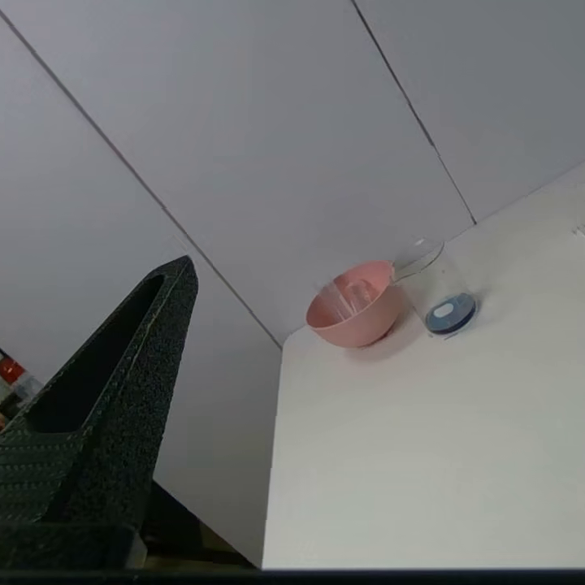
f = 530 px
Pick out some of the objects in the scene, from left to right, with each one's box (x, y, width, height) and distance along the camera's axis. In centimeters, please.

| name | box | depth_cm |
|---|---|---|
| pink bowl | [306, 261, 99, 87] | 71.2 |
| clear plastic cup | [314, 279, 65, 44] | 81.7 |
| clear glass beaker | [395, 239, 82, 97] | 69.0 |

